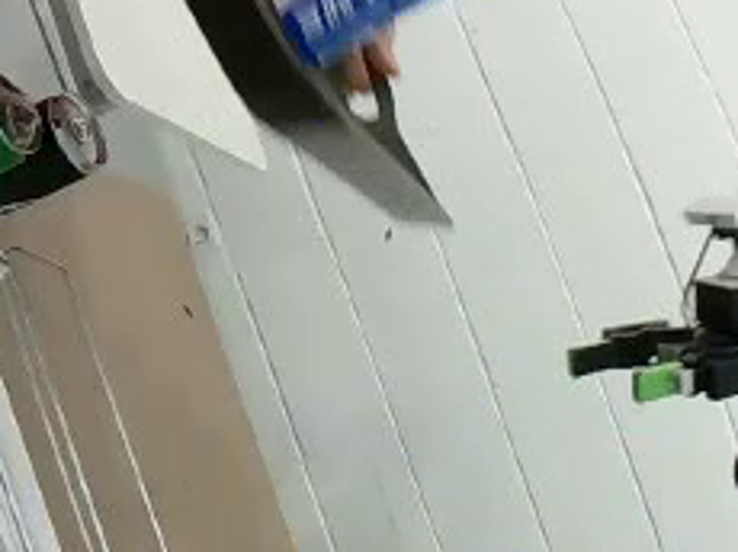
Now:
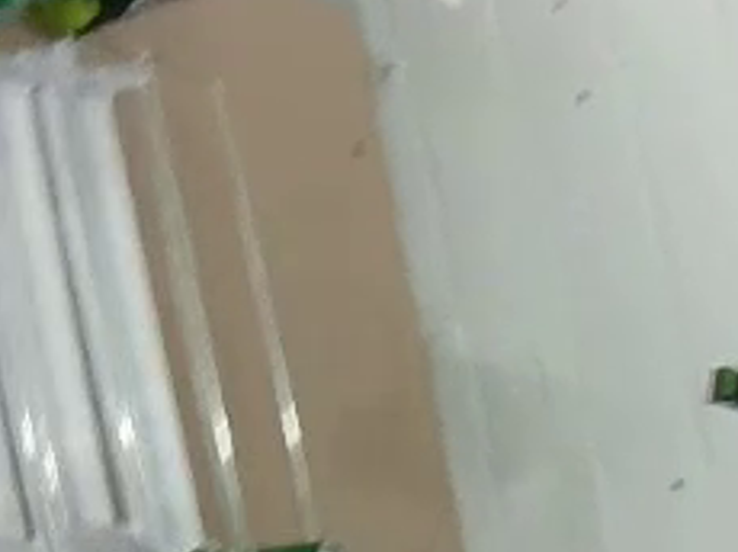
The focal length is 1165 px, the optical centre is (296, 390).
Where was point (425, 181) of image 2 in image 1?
[250, 333]
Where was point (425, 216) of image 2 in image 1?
[254, 367]
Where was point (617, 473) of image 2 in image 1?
out of view
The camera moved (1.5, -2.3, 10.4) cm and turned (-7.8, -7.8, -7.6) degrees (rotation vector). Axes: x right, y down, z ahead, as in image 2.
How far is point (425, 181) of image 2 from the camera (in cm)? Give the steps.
Match in image 1: (250, 333)
Lens distortion: small
Without the rotation = (250, 333) rotated by (7.8, 7.8, 7.6) degrees = (428, 176)
Disparity in y = 176 - 181 = -5 px, too small to triangulate
Depth ~ 206.8 cm
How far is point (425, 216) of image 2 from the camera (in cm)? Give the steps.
Match in image 1: (254, 367)
Lens distortion: small
Without the rotation = (254, 367) rotated by (7.8, 7.8, 7.6) degrees = (427, 212)
Disparity in y = 212 - 216 = -4 px, too small to triangulate
Depth ~ 207.8 cm
